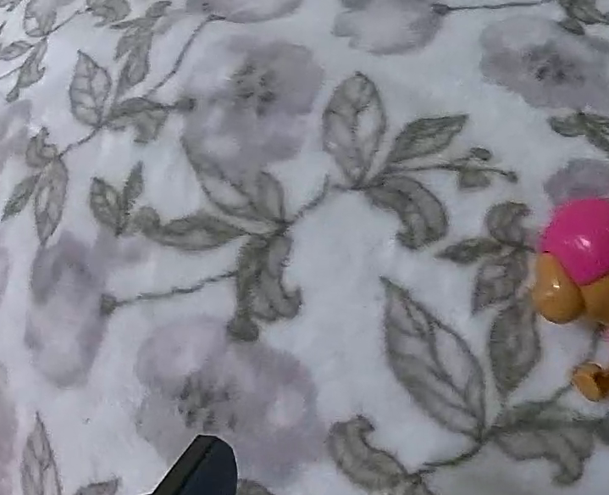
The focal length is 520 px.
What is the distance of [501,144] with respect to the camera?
188 mm

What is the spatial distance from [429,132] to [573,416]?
118 millimetres

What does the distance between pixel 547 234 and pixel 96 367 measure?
0.172m

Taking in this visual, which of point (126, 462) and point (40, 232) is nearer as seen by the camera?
point (126, 462)

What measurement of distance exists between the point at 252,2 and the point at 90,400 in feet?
0.640

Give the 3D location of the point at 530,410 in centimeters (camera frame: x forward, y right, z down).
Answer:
(15.3, 7.2, 5.4)

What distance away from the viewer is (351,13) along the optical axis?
22.8cm

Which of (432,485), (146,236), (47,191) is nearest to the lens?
(432,485)

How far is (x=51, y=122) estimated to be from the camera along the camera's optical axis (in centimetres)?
24.7

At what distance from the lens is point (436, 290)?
6.85 inches

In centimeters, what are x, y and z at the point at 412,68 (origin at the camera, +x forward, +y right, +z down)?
(20.9, 4.2, -7.6)

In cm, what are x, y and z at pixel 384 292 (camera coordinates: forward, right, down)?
(17.8, 2.8, 1.6)

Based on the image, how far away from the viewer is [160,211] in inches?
8.25

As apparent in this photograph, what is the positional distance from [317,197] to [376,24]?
0.091m

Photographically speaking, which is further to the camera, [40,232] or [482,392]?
[40,232]

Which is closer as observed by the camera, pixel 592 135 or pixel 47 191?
pixel 592 135

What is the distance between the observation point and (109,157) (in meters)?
0.227

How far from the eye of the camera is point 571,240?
13.8cm

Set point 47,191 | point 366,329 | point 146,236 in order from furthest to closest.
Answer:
point 47,191
point 146,236
point 366,329

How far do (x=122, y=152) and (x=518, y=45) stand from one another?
18.1cm

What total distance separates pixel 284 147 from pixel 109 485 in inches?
5.81

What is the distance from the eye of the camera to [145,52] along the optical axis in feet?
0.810

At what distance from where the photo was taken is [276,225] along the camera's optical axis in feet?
0.641
